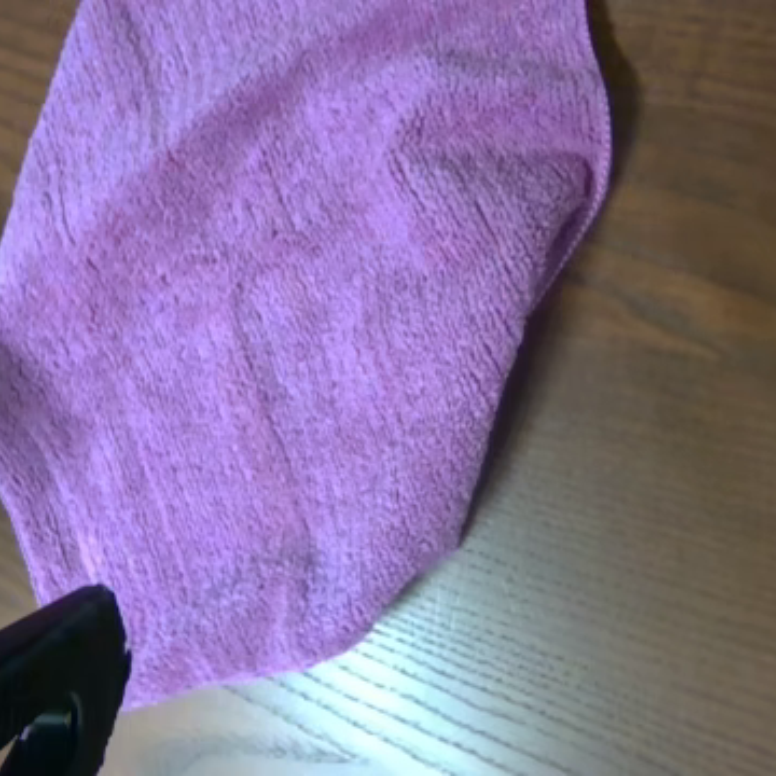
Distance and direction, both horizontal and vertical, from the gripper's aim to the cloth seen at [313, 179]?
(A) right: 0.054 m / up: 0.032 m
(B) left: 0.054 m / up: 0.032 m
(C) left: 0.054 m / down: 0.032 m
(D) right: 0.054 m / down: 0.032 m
B
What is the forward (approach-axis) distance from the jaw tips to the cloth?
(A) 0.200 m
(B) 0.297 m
A
